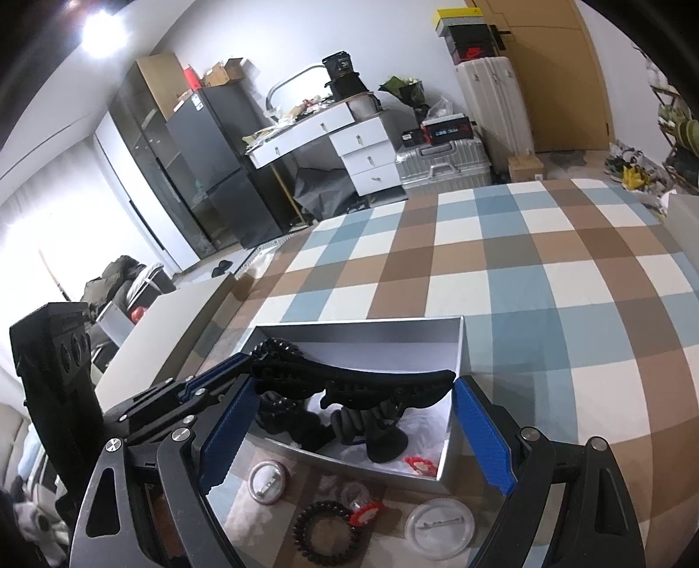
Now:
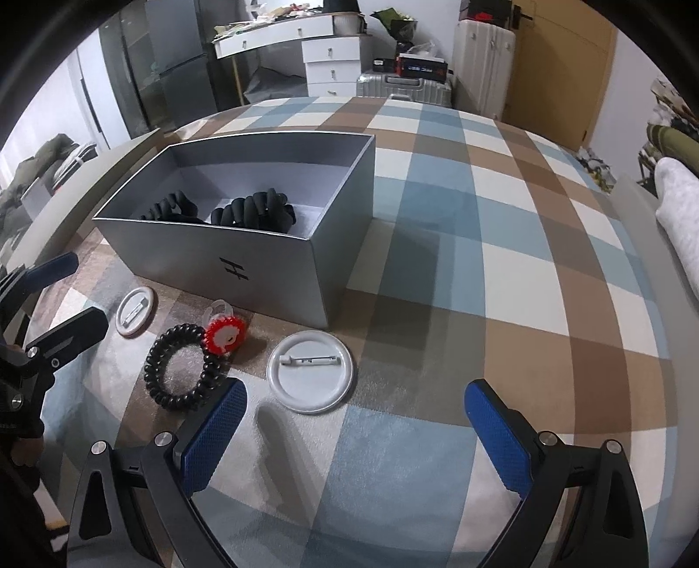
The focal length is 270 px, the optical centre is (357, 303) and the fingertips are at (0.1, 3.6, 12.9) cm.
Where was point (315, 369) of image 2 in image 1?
[444, 527]
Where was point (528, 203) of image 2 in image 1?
[603, 291]
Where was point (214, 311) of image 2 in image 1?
[350, 490]
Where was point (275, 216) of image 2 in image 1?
[395, 423]
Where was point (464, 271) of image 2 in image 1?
[558, 407]
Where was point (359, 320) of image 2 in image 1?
[475, 481]
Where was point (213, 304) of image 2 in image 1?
[348, 485]
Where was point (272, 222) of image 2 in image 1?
[393, 430]
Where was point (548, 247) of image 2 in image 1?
[627, 341]
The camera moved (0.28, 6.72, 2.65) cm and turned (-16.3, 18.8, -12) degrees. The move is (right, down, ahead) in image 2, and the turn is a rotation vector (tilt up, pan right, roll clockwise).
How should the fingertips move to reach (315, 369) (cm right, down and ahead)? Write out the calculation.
In image 1: (444, 527)
Lens distortion: too large to triangulate
Depth ≈ 12.5 cm
Right of the camera = (x − centre x) × depth ÷ focal length = (315 − 357) × 12.5 ÷ 270 = -1.9 cm
Down from the camera = (y − centre y) × depth ÷ focal length = (369 − 303) × 12.5 ÷ 270 = 3.1 cm
Offset = (right, down, depth) − fingertips = (-1.9, 3.1, 12.5) − (0.1, 3.6, 12.9) = (-2.0, -0.5, -0.4) cm
Would closing now pinch that exact spot? maybe
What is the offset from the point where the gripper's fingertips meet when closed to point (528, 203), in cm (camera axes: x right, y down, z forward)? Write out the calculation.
In image 1: (603, 291)
Lens distortion: too large to triangulate
Depth ≈ 20.5 cm
Right of the camera ≈ 16.2 cm
Down from the camera ≈ -9.5 cm
Offset = (right, down, depth) − fingertips = (16.2, -9.5, 20.5) − (0.1, 3.6, 12.9) = (16.1, -13.1, 7.6) cm
Would closing now pinch that exact spot? no
